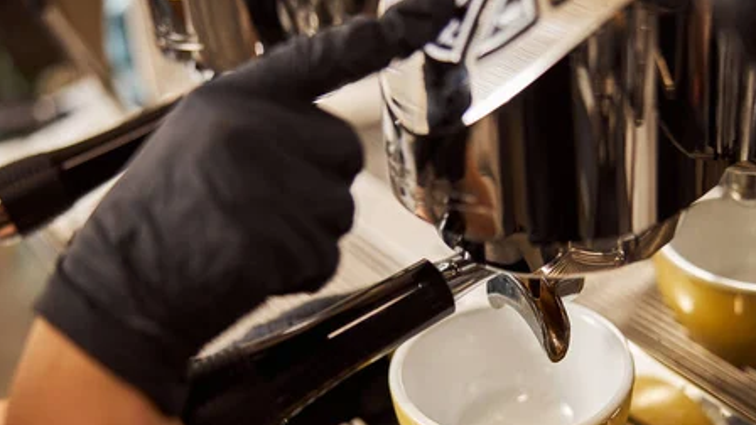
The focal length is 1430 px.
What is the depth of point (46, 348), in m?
0.466
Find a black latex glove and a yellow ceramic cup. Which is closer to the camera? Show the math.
Black latex glove: at (225, 206), depth: about 46.3 cm
Yellow ceramic cup: at (512, 407), depth: about 63.4 cm
Compare the depths: 46.3 < 63.4
Answer: black latex glove
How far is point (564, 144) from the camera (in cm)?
45.5
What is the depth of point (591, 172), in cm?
46.0
